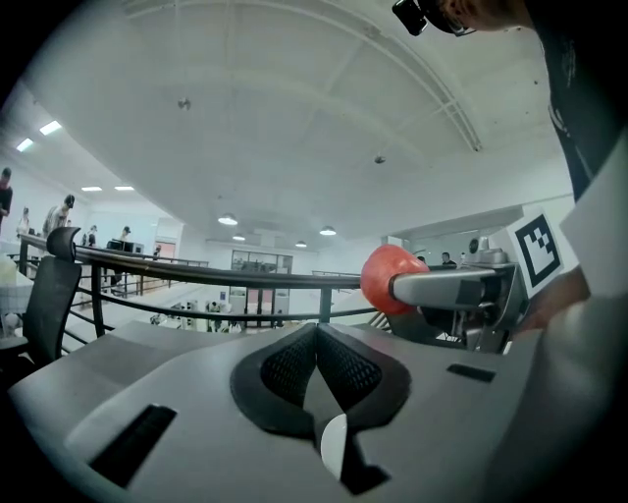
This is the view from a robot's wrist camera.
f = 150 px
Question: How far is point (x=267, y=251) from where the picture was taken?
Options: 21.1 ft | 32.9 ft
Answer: 21.1 ft

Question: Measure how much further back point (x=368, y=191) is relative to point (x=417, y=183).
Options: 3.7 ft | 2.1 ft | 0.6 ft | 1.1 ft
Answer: 3.7 ft

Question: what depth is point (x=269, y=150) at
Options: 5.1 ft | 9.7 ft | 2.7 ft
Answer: 9.7 ft

